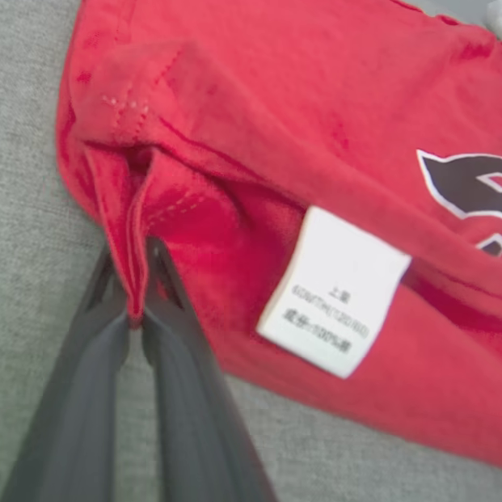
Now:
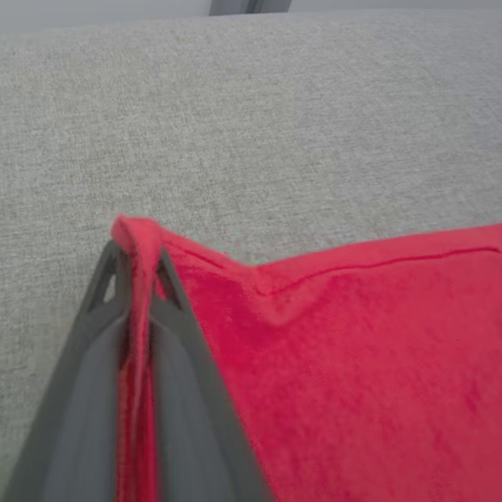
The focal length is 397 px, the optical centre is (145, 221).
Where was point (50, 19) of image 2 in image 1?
out of view
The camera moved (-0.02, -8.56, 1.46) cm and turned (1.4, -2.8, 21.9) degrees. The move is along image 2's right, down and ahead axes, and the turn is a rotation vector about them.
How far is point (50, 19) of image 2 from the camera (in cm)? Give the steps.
Match in image 1: out of view, so can't triangulate
Depth by eye ≈ 47.9 cm
